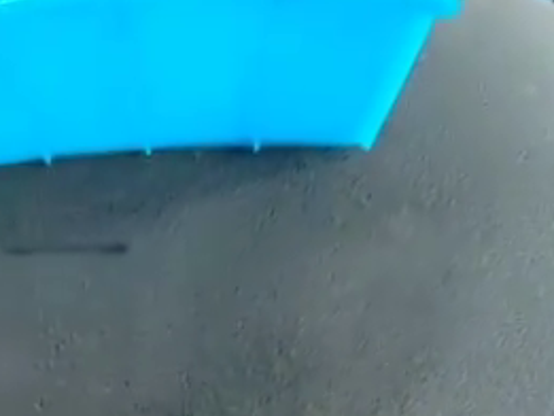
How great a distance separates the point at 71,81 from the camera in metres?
0.10

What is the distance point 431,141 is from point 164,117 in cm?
9.3

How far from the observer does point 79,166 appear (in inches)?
5.27

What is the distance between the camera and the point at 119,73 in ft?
0.35

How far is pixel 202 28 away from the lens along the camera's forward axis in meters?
0.10

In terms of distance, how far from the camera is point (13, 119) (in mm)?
113

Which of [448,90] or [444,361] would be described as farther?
[448,90]

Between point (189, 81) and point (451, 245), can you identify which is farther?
point (451, 245)

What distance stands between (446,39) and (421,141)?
70 mm

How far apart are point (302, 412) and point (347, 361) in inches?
0.73

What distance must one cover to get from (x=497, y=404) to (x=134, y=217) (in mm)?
123

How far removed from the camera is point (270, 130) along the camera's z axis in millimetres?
138

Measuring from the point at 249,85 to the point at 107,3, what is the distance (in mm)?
45

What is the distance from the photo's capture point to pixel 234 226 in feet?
0.43

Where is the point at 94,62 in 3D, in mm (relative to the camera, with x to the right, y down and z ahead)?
(-44, -38, 101)

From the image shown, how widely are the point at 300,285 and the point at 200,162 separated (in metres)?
0.05

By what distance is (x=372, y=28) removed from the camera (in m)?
0.10

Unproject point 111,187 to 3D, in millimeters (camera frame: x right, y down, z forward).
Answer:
(-50, -7, 132)

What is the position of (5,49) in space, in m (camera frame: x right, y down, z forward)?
(-0.063, -0.041, 0.089)

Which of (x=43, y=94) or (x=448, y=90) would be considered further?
(x=448, y=90)

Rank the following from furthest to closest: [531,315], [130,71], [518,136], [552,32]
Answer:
[552,32], [518,136], [531,315], [130,71]

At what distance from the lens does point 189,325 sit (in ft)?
0.38

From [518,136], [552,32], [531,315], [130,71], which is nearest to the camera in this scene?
[130,71]
